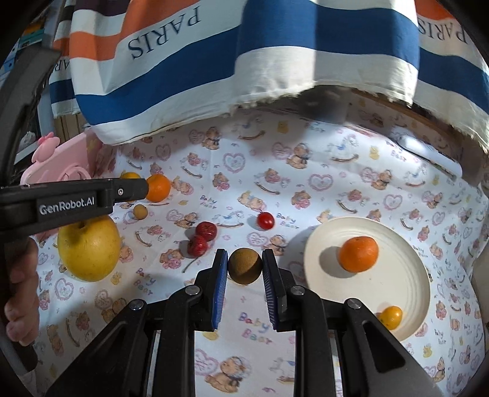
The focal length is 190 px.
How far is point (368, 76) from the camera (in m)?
0.129
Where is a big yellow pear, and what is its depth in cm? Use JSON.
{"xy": [88, 250], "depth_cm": 13.7}
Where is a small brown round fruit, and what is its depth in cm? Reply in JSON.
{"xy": [244, 266], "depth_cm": 11.2}
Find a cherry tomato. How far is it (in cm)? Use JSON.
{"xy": [265, 220], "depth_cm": 25.3}
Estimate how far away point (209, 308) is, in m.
0.071
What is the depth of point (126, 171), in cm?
32.9
